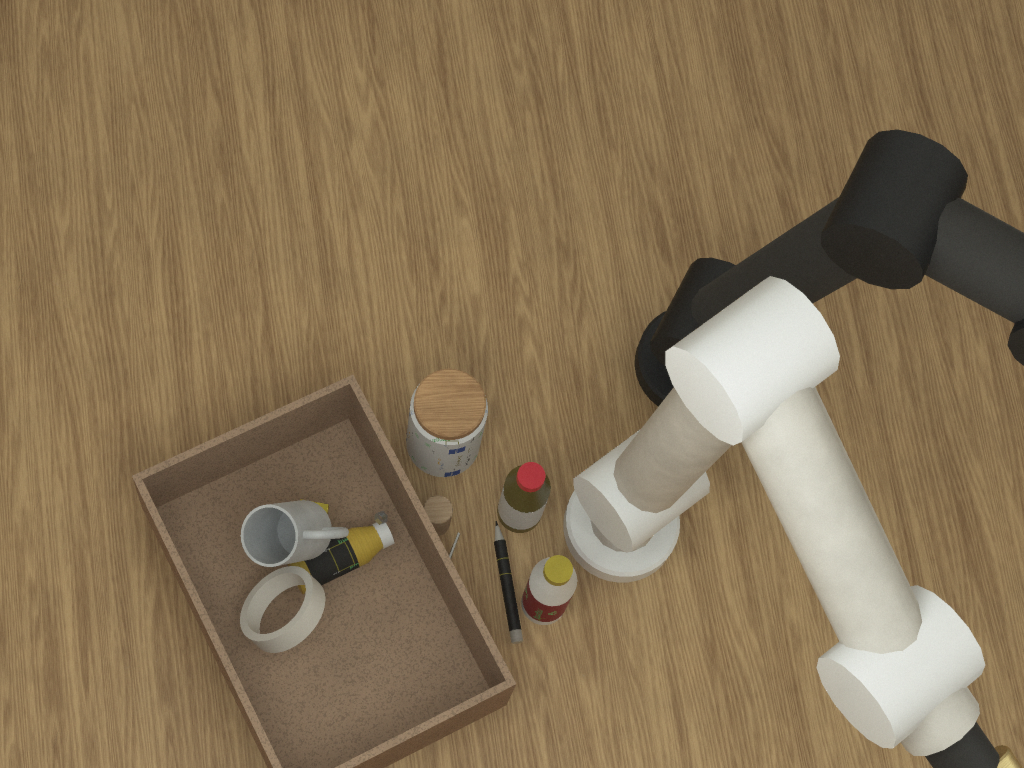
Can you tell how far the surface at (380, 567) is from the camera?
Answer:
Roughly 7.1 ft.
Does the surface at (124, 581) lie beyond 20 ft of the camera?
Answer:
No.
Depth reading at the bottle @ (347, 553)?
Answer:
Roughly 7.0 ft.
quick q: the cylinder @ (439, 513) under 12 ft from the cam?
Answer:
Yes.
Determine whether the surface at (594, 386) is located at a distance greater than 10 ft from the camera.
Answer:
No.
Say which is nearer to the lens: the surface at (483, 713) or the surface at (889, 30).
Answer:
The surface at (483, 713).
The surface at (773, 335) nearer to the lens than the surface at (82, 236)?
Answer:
Yes.
